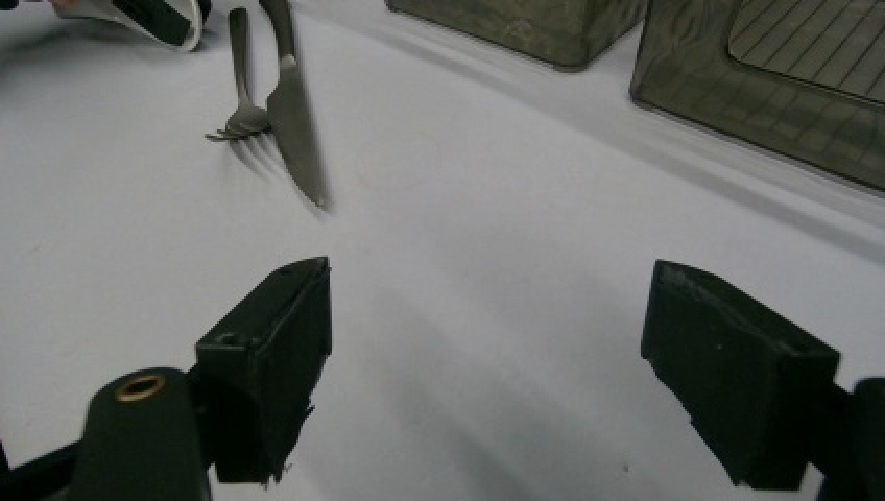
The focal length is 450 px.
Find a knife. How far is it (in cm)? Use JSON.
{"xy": [286, 99], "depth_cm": 23.8}
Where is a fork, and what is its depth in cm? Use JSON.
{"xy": [247, 122], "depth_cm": 23.2}
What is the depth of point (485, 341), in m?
0.145
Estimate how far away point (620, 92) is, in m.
0.212
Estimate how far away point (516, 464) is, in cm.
12.2
